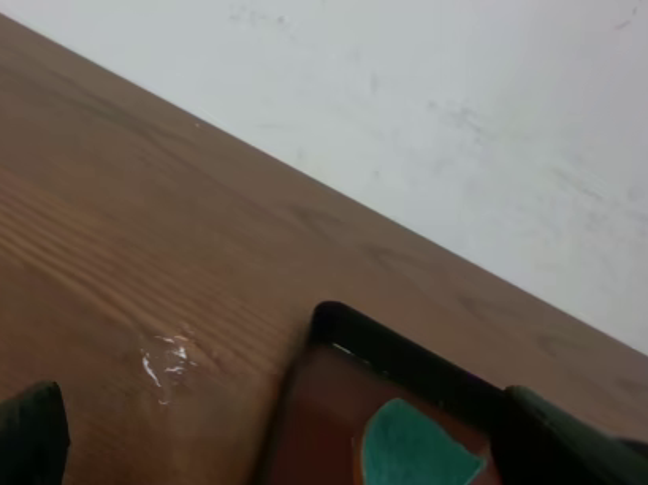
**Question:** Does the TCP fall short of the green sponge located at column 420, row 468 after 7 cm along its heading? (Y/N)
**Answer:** Y

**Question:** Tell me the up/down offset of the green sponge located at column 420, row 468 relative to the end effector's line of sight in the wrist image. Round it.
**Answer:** Down 18 cm

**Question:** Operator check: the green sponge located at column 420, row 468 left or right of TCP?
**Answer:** Right

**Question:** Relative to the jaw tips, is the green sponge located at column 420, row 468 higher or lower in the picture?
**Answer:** Lower

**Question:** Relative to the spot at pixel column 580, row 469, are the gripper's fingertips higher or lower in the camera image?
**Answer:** Higher

